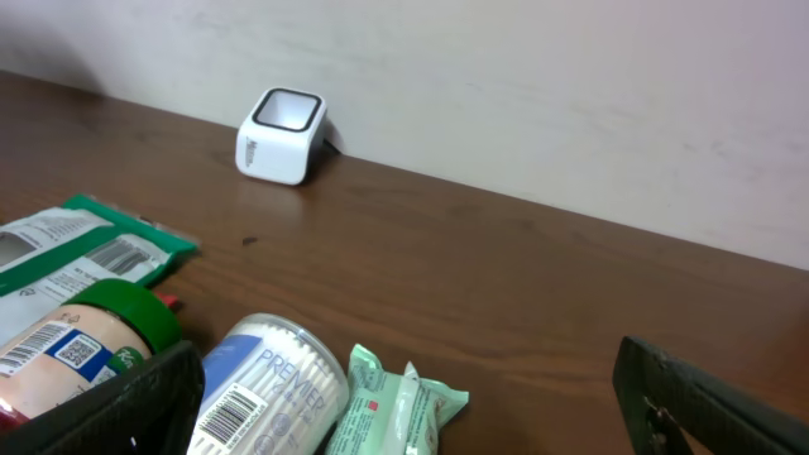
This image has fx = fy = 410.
what's the x/y/z offset of the white cube scanner from the fingertips in inches? camera axes: x forward, y left, z up
15.5, 5.7, 5.4
Using camera axes x forward, y left, z up, what displacement in inches would take the gripper's fingertips to the mint wipes pack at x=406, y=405?
5.7, -0.1, -2.8
